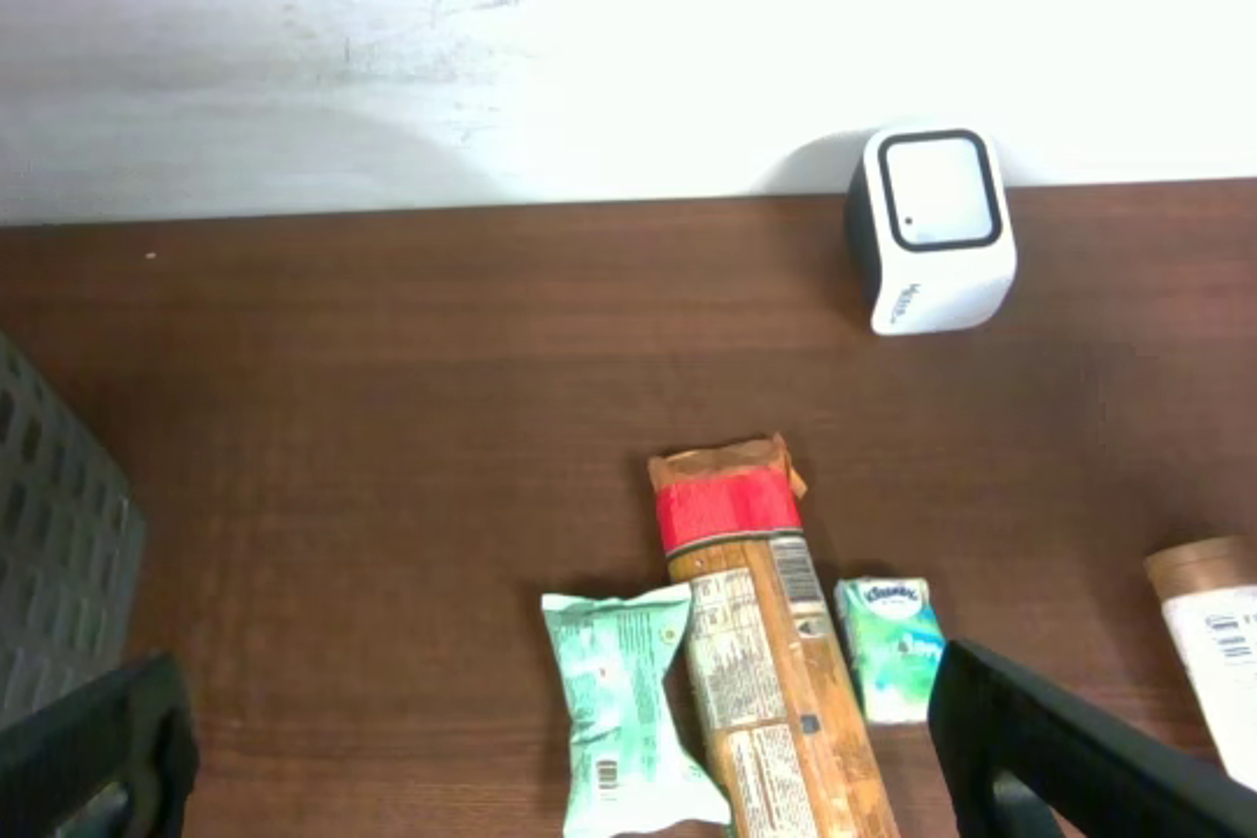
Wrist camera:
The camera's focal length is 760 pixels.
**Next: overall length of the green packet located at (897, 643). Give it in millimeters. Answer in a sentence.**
At full length, the green packet located at (897, 643) measures close to 76 millimeters.

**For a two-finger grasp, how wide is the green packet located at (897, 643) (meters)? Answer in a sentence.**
Side to side, the width of the green packet located at (897, 643) is about 0.051 meters.

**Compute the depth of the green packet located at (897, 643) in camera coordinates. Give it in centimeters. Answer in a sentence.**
From the lens, the green packet located at (897, 643) is about 41.1 centimeters away.

